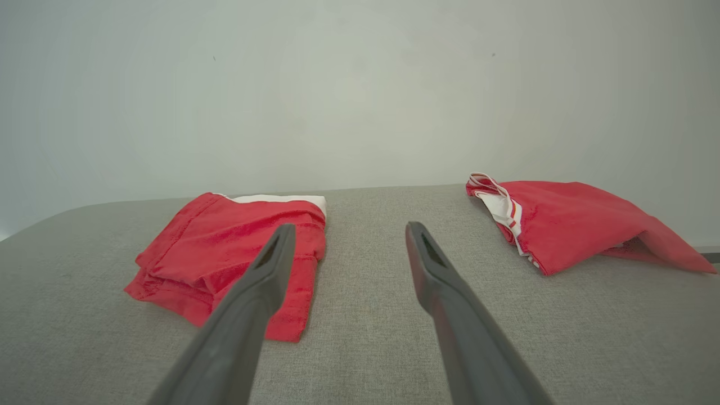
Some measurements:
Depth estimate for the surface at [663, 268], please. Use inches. 10.3
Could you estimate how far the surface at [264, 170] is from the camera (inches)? 26.8
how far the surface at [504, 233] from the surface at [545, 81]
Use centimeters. 42.9
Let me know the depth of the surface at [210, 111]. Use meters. 0.625
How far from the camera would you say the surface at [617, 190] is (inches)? 24.9
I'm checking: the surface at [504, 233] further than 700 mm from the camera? No.
